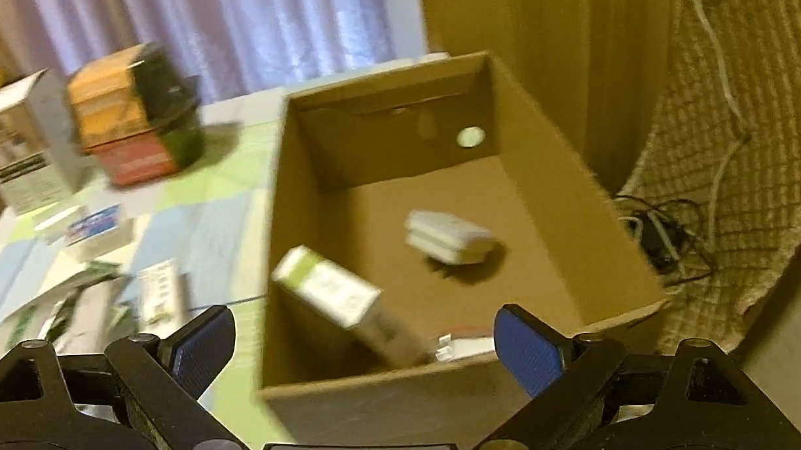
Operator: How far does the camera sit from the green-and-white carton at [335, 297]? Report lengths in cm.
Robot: 27.1 centimetres
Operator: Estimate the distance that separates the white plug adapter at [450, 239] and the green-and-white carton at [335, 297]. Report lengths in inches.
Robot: 5.7 inches
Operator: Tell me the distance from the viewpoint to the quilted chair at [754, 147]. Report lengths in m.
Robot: 0.530 metres
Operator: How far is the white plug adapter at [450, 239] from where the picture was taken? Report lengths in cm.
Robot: 38.6 centimetres
